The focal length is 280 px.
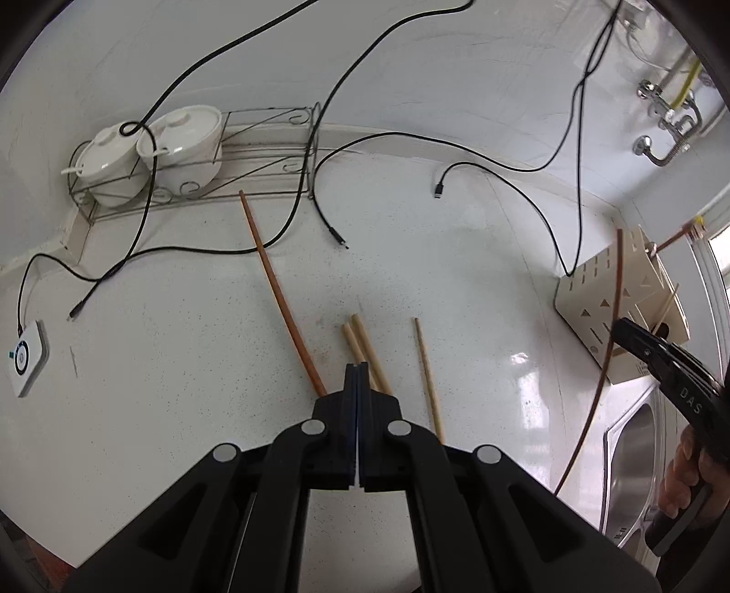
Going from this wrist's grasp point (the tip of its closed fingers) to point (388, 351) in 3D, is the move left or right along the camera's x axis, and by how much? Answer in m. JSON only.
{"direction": "right", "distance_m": 0.025}

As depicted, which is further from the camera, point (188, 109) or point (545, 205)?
point (545, 205)

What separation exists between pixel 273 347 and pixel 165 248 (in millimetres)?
165

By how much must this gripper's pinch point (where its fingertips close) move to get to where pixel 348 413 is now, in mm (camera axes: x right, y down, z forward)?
(-4, -1, -46)

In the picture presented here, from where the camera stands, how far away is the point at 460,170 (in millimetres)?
395

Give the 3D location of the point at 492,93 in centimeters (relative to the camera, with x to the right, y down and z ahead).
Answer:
(18.0, -29.3, 27.1)

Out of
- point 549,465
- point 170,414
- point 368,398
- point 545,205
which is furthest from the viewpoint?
point 545,205

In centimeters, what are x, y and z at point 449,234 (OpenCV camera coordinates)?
(11.1, -9.0, 33.4)

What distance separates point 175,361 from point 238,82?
311 millimetres

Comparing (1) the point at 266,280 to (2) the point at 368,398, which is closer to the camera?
(2) the point at 368,398

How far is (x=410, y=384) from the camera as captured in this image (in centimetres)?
25.5

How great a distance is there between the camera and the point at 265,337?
0.241 metres

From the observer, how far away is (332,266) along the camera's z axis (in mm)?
281

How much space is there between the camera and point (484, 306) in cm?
30.7

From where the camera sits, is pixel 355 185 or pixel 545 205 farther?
pixel 545 205

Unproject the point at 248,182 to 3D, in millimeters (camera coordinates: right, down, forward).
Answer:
(-136, -148, 294)

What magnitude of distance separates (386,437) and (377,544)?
219mm

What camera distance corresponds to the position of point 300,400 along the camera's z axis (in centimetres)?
22.8

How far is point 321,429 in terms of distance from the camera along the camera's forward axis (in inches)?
2.93

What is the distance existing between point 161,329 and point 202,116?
224 mm

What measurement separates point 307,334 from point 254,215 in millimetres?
147

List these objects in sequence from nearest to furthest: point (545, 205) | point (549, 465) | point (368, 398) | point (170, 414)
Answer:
point (368, 398), point (170, 414), point (549, 465), point (545, 205)

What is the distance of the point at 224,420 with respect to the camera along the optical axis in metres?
0.206

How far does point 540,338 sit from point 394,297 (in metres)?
0.210

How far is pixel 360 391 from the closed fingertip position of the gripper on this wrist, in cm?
3.4

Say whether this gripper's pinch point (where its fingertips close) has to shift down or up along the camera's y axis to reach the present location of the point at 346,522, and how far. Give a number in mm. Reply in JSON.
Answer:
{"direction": "down", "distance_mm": 157}

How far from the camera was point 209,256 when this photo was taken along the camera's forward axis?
0.835 ft
